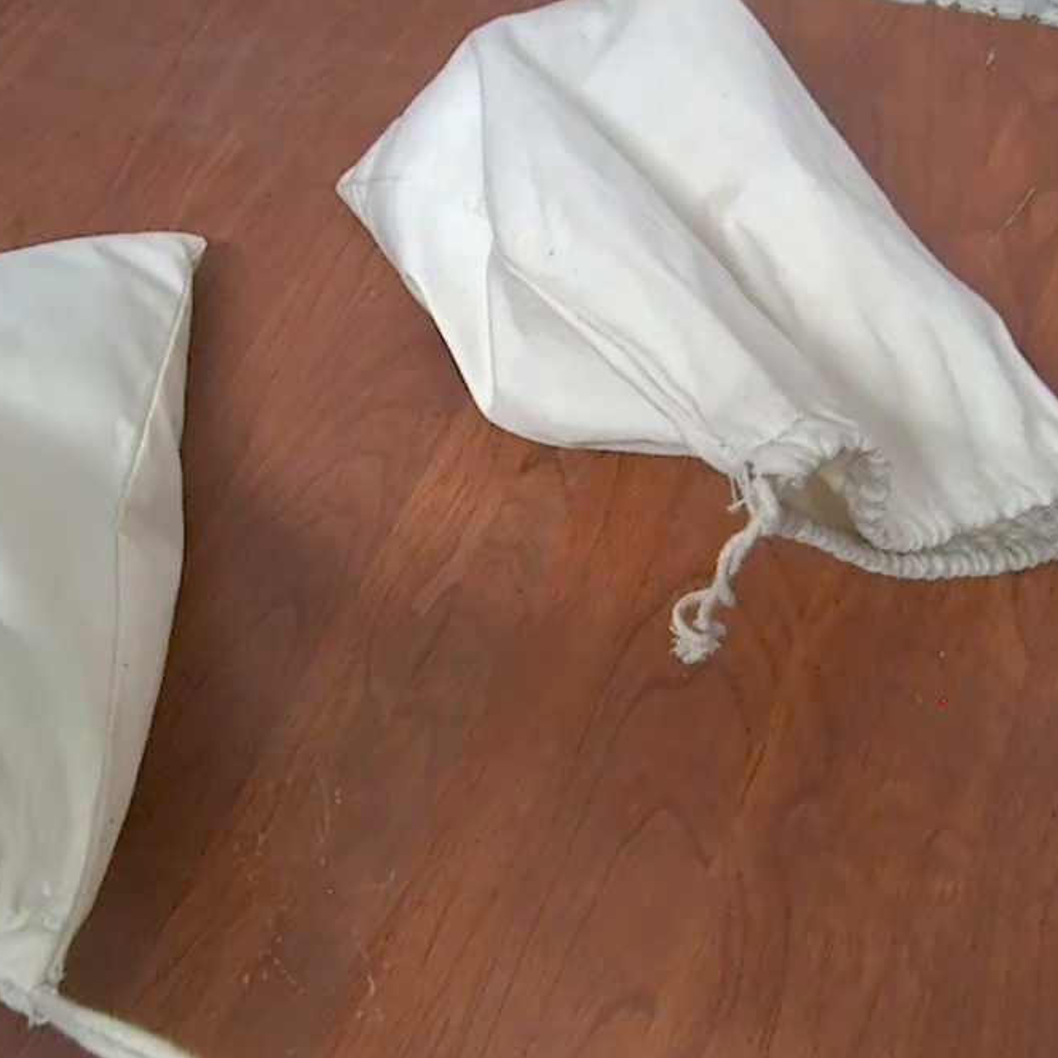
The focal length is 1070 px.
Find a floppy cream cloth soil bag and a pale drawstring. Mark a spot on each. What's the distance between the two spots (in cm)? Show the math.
Floppy cream cloth soil bag: pixel (648, 246), depth ≈ 30.8 cm
Pale drawstring: pixel (702, 631), depth ≈ 33.4 cm
Offset in the image plane ≈ 10.7 cm
Depth offset = 33.4 − 30.8 = 2.6 cm
Total distance = √(offset in the image plane² + depth offset²) = √(10.7² + 2.6²) = 11.0 cm
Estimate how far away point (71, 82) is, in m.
0.570
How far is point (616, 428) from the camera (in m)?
0.350
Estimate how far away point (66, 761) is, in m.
0.293
